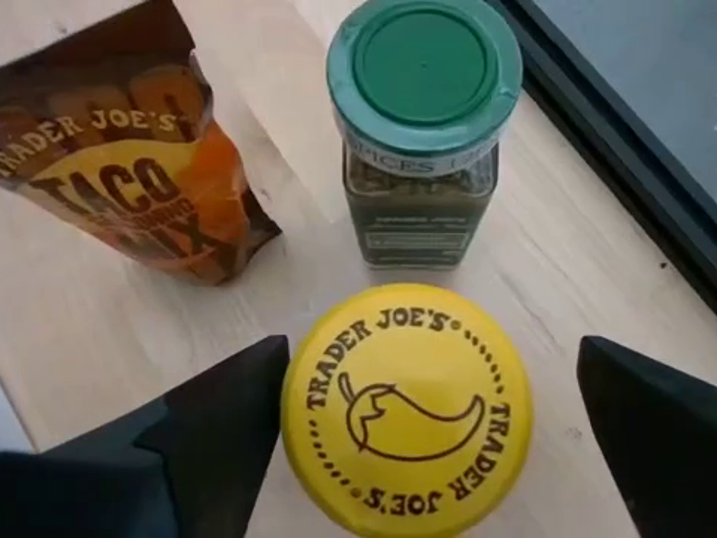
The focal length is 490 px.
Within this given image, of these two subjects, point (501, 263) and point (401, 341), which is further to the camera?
point (501, 263)

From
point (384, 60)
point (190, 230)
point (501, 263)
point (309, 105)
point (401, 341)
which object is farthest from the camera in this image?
point (309, 105)

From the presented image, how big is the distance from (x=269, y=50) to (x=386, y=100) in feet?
0.508

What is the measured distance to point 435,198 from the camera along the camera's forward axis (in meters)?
0.129

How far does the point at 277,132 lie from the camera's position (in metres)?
0.226

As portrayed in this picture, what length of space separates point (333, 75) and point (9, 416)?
0.187 metres

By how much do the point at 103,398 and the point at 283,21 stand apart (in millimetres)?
190

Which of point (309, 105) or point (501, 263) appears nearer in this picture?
point (501, 263)

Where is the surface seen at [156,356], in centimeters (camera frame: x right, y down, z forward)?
(-8.3, 3.6, 20.5)

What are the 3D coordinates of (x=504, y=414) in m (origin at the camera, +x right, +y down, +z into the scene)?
(0.025, 0.025, 0.081)

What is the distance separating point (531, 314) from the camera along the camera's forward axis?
7.72 inches

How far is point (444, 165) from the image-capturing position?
10.9 centimetres

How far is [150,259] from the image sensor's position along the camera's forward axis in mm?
177

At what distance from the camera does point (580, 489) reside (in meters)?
0.178

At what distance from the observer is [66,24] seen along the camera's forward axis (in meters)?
0.250

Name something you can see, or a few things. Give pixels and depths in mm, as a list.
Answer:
- green-lidded jar [424, 120]: 105 mm
- orange-brown packet [120, 166]: 130 mm

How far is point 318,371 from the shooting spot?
86 mm

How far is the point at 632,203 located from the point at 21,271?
0.872 feet
